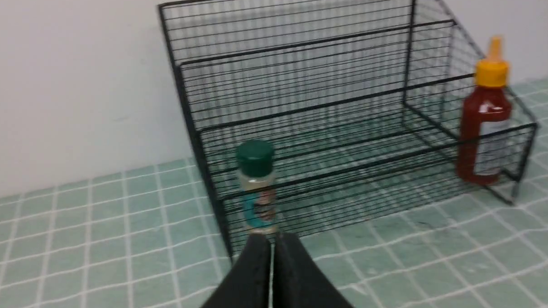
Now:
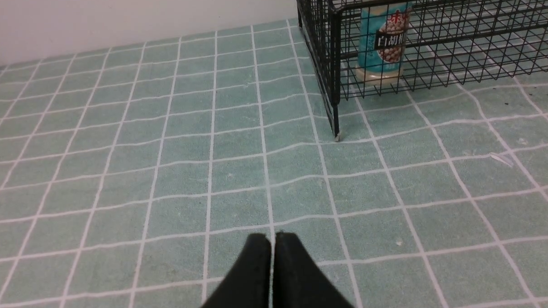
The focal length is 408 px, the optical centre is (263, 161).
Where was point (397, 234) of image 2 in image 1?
out of view
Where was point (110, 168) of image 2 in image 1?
out of view
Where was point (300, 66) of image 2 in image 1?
[201, 206]
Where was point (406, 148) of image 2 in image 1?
hidden
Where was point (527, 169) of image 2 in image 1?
[374, 295]
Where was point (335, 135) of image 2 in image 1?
hidden
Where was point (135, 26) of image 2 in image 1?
[48, 172]
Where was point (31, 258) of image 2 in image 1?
out of view
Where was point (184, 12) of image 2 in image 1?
[96, 158]
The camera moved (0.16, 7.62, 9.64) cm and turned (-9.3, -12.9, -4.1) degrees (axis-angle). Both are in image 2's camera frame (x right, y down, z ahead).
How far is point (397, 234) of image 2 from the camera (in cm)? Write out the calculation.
Match in image 1: out of view, so can't triangulate
Estimated depth ≈ 28.1 cm
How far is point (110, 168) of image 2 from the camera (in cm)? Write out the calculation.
Match in image 1: out of view, so can't triangulate
Estimated depth ≈ 36.5 cm
